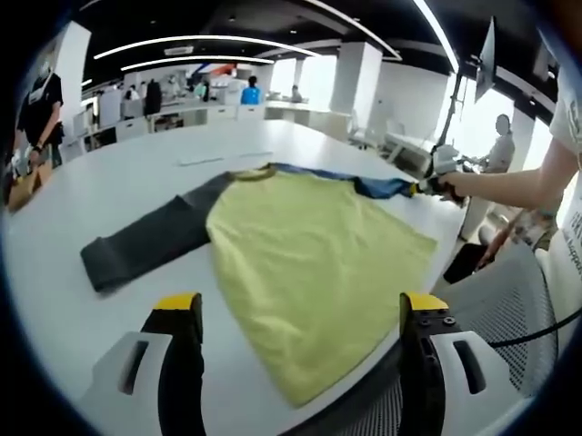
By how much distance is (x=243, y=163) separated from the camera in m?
0.498

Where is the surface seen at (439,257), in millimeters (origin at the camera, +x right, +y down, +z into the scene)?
(268, 80, 290)

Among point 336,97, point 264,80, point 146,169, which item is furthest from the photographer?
point 264,80

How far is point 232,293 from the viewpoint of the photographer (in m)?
0.198

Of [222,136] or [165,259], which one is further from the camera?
[222,136]

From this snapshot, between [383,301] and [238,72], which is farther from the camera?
[238,72]

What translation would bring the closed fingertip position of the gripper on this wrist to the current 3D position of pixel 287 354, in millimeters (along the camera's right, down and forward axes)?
(-8, 83, 25)

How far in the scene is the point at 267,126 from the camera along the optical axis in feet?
3.103

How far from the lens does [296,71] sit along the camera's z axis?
4656mm

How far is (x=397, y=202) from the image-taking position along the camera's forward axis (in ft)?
1.462

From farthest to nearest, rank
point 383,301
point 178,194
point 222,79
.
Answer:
point 222,79 → point 178,194 → point 383,301

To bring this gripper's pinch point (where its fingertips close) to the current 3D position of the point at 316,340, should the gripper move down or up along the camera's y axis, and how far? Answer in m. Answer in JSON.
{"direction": "down", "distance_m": 0.076}

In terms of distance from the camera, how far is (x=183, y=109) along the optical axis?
5.653 ft

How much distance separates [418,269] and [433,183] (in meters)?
0.262

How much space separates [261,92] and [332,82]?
2.755 metres

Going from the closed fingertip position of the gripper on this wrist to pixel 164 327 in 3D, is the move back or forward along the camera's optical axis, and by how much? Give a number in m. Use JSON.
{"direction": "back", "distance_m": 0.061}

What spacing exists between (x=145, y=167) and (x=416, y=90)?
485.0 cm

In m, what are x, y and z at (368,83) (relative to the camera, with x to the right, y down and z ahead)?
(1.523, -2.882, 3.281)

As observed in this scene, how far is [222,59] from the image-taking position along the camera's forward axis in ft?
13.694

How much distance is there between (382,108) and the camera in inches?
150.17

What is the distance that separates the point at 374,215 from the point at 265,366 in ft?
1.070

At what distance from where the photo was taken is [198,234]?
258 mm

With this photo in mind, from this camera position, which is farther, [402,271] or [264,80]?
[264,80]

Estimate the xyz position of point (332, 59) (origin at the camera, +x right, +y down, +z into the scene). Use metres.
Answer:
(0.877, -4.073, 3.769)

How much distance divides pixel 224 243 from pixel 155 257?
10.4cm

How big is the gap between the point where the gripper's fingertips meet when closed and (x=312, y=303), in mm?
94

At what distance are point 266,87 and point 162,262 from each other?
674.4 centimetres
